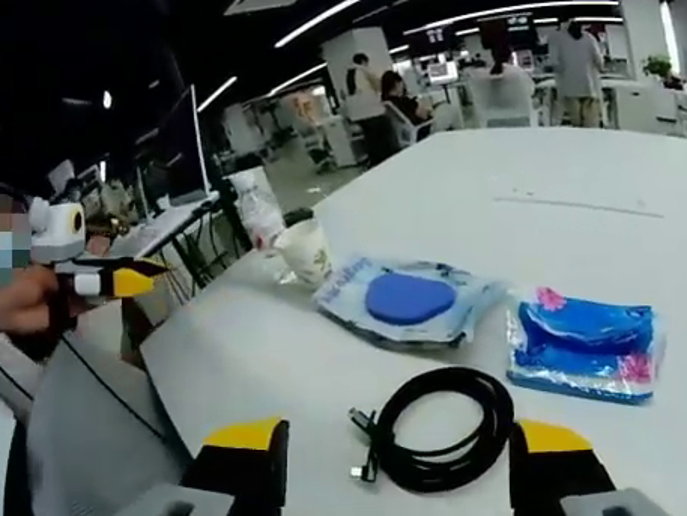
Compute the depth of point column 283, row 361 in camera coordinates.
34.3 centimeters.
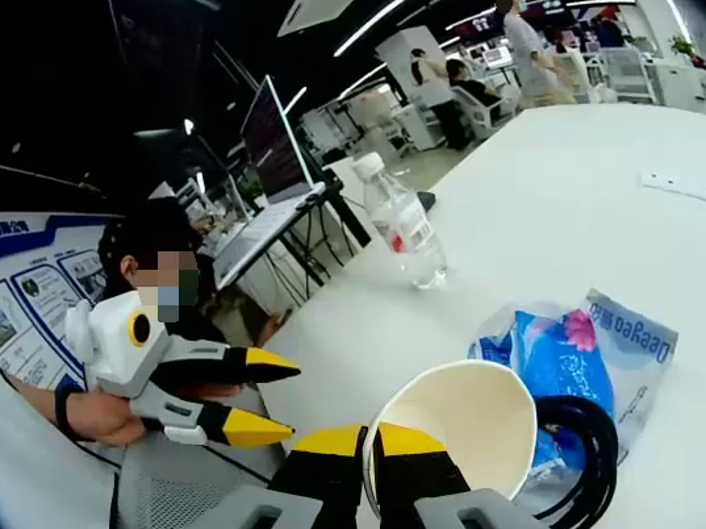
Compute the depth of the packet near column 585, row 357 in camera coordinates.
14.6 centimeters.
